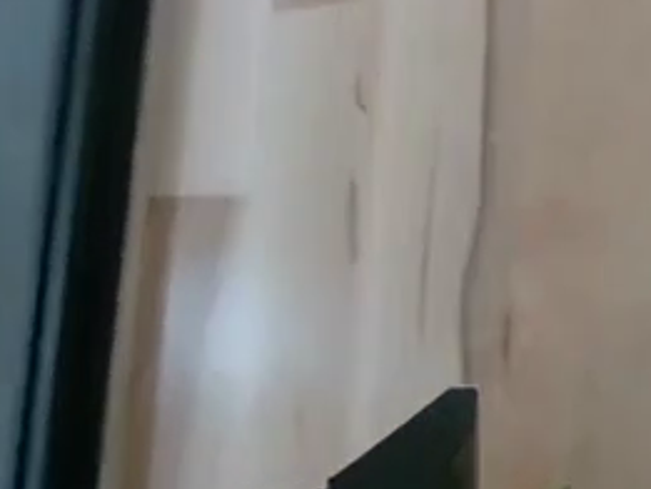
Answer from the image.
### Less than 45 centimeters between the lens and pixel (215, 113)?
yes

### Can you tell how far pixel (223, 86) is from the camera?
approximately 26.7 centimeters

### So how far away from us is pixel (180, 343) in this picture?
approximately 26.0 centimeters

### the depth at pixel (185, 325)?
approximately 26.0 centimeters

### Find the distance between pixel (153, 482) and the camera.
approximately 25.7 centimeters

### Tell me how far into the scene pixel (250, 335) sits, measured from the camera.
approximately 24.3 centimeters

